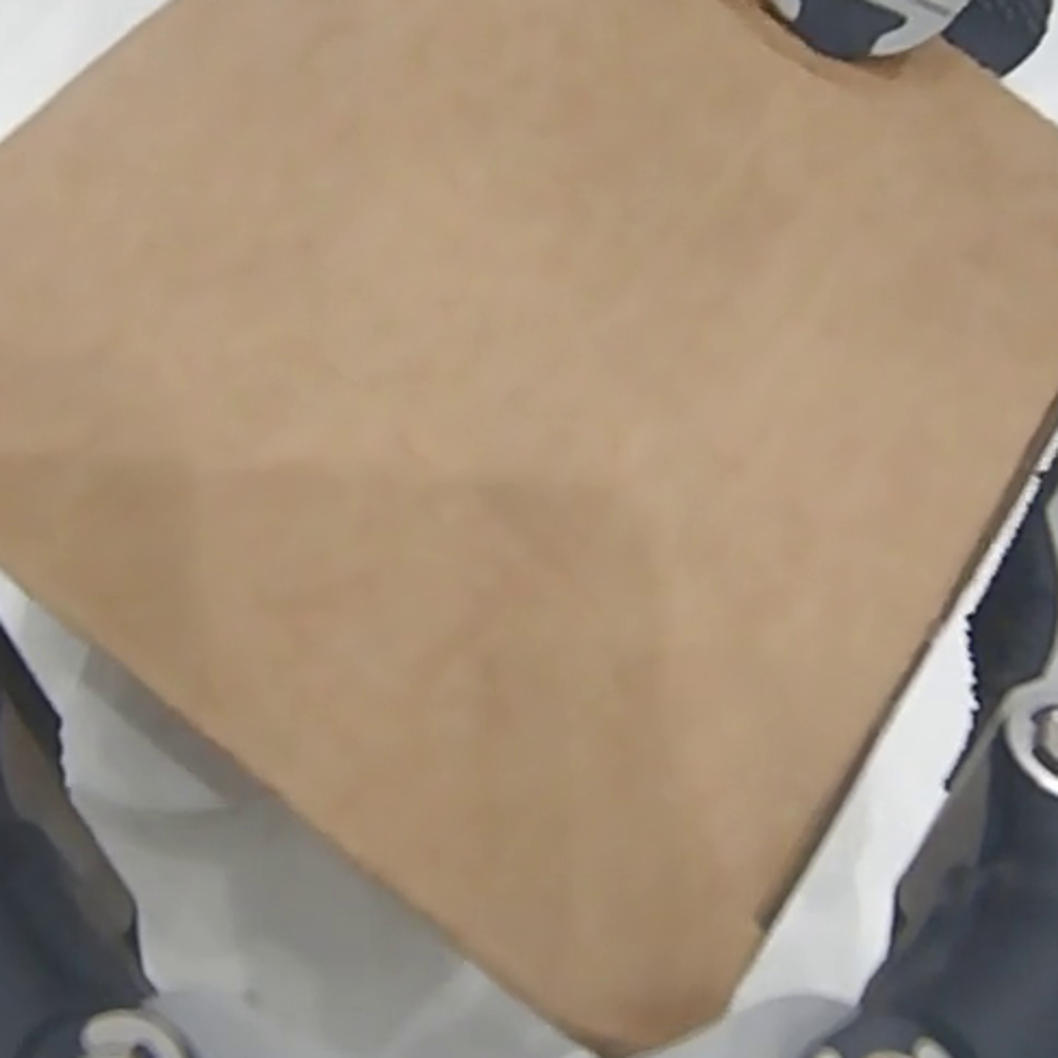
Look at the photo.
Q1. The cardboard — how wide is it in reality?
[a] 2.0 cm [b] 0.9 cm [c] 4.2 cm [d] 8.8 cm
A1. [d]

